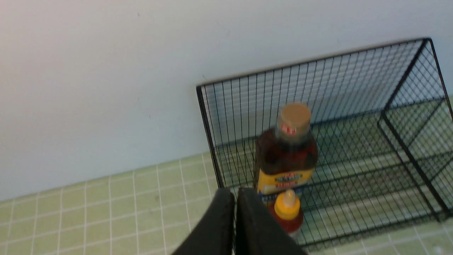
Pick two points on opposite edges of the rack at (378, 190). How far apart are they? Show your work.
True size ≈ 31.2 cm
Edge pixels: (315, 60), (355, 239)
Apparent size = √((355 − 315)² + (239 − 60)²) = 183 px
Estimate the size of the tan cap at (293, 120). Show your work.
True size ≈ 3.8 cm
Edge pixels: (291, 136), (296, 103)
Apparent size = √((296 − 291)² + (136 − 103)²) = 33 px
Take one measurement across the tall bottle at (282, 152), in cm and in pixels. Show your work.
True size ≈ 7.6 cm
Edge pixels: (256, 151), (317, 155)
Apparent size = √((317 − 256)² + (155 − 151)²) = 61 px
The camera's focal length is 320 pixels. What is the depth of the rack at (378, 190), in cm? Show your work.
Distance from the camera = focal length × true size ÷ apparent size = 320 × 31.2 ÷ 183 = 54.6 cm
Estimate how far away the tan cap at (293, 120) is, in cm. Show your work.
Distance from the camera = focal length × true size ÷ apparent size = 320 × 3.8 ÷ 33 = 36.8 cm
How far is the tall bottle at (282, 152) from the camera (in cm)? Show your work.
Distance from the camera = focal length × true size ÷ apparent size = 320 × 7.6 ÷ 61 = 39.9 cm
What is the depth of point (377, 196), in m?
0.587
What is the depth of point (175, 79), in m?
0.466
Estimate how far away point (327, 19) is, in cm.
44.0
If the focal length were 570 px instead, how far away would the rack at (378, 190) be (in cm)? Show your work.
Distance from the camera = focal length × true size ÷ apparent size = 570 × 31.2 ÷ 183 = 97.2 cm
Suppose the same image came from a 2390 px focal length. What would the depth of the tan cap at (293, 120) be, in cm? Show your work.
Distance from the camera = focal length × true size ÷ apparent size = 2390 × 3.8 ÷ 33 = 275.2 cm
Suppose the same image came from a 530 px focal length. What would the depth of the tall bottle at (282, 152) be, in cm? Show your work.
Distance from the camera = focal length × true size ÷ apparent size = 530 × 7.6 ÷ 61 = 66.0 cm
